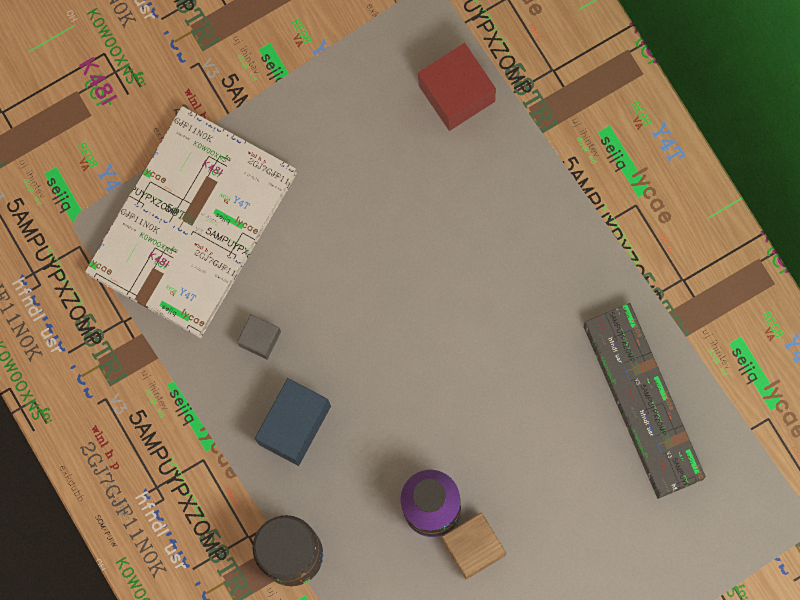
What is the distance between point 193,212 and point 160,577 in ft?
1.179

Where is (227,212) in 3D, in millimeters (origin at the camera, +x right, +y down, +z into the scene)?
(-170, -86, 2658)

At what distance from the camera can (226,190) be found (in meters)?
2.661

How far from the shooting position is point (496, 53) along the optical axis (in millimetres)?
2698

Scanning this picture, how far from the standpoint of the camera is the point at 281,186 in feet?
8.728

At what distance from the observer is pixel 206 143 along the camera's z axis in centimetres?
267.0

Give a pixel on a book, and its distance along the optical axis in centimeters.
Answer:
(191, 222), 265.7 centimeters

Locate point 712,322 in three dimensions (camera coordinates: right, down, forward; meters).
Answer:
(0.307, 0.022, 2.647)

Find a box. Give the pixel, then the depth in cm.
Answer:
(293, 421), 258.5 cm

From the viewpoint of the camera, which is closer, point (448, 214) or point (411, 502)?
point (411, 502)

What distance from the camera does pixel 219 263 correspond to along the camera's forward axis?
8.692 ft

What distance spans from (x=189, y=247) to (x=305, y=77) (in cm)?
21.0

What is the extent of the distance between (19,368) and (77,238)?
0.141 m

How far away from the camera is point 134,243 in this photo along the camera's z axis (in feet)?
8.711

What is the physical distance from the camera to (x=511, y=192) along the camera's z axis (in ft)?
8.773

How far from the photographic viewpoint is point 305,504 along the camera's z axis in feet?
8.625

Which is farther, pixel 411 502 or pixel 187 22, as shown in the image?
pixel 187 22

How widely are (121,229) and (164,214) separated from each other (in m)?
0.045
